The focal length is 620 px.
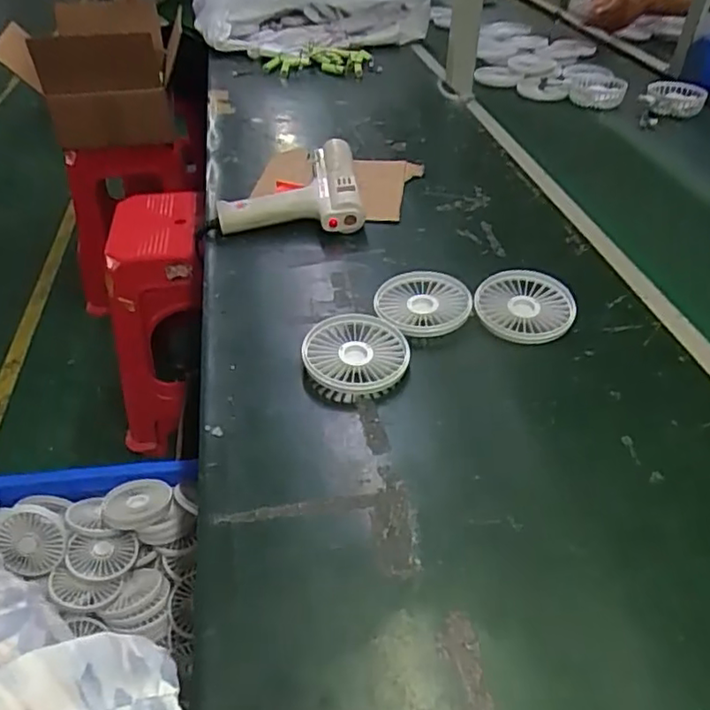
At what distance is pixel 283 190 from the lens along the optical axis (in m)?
0.73

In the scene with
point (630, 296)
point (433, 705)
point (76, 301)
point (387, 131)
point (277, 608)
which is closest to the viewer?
point (433, 705)

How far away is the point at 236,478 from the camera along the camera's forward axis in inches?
17.40

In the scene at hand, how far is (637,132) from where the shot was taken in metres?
0.99

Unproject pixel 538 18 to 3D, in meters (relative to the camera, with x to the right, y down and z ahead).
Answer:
(0.413, -0.760, 1.405)

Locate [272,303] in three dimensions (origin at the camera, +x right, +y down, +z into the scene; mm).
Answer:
(-80, -50, 602)

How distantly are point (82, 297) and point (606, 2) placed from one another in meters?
1.50

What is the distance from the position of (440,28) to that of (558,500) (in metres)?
1.29

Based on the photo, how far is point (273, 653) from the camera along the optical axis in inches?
13.71

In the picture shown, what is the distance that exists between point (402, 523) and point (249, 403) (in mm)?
162

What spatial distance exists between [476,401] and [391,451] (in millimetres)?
90

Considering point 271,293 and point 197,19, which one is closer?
point 271,293

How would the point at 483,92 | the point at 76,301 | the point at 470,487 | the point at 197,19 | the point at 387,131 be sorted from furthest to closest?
1. the point at 76,301
2. the point at 197,19
3. the point at 483,92
4. the point at 387,131
5. the point at 470,487

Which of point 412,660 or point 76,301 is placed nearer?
point 412,660

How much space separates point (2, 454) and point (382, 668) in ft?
4.53

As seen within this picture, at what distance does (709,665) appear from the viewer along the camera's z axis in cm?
33.6

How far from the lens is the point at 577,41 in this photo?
124.0 cm

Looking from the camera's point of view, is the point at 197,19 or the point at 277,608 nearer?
the point at 277,608

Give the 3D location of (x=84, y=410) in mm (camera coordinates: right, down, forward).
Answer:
(-648, 132, 1490)

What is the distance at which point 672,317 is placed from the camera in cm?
57.6

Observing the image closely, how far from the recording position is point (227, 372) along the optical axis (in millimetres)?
527

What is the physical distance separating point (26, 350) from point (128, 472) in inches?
37.21

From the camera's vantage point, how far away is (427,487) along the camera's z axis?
436 millimetres
